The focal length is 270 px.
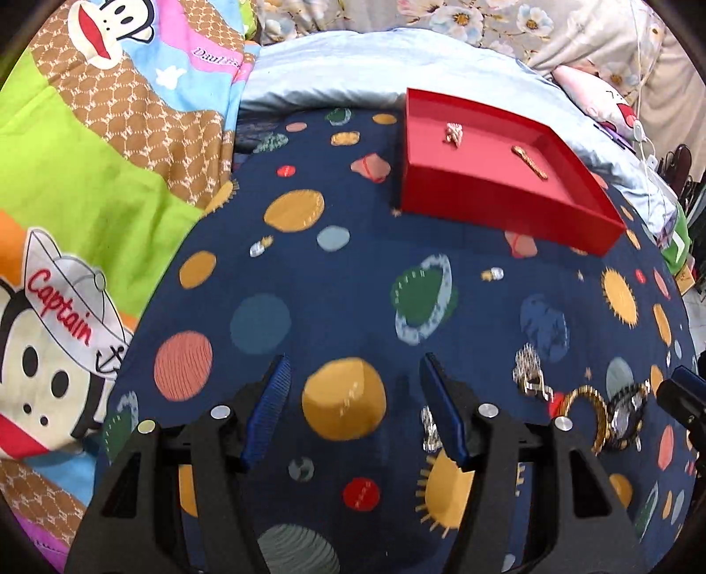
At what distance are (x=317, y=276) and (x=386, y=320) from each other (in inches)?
2.21

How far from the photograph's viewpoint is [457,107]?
31.4 cm

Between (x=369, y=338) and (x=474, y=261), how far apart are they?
0.104m

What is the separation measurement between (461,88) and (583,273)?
397mm

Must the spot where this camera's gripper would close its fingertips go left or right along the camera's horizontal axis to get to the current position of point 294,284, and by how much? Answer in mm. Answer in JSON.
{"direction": "left", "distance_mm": 39}

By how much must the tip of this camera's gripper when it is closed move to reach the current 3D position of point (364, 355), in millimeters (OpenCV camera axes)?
(7, 5, 25)

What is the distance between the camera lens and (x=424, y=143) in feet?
0.964

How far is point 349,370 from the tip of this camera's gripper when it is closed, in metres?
0.023

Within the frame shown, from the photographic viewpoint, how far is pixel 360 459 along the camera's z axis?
12.2 cm

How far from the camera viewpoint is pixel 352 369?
0.494 ft

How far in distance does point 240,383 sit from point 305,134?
30.9 cm

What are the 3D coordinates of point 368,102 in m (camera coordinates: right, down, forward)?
(0.024, -0.278, 0.341)

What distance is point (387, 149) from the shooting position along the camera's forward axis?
0.933ft

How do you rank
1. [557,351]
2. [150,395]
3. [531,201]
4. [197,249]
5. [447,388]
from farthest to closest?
[197,249] > [531,201] > [557,351] > [150,395] > [447,388]

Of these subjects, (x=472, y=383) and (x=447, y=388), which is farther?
(x=472, y=383)

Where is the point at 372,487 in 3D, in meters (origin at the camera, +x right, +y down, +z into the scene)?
(0.010, 0.105, 0.114)

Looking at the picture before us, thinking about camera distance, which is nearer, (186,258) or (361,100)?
(186,258)

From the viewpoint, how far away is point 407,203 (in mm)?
212

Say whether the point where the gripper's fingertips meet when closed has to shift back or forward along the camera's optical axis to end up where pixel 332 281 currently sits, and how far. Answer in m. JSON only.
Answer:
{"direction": "forward", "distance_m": 0.053}

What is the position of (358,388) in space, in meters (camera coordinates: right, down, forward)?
(0.003, 0.057, 0.144)

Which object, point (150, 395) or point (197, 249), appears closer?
point (150, 395)

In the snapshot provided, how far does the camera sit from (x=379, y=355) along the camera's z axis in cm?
15.5

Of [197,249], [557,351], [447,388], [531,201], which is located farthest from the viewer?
[197,249]

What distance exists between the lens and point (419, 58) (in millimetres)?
528

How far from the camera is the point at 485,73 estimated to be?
0.529m

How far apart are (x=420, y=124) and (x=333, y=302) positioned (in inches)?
12.02

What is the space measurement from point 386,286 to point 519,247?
0.422ft
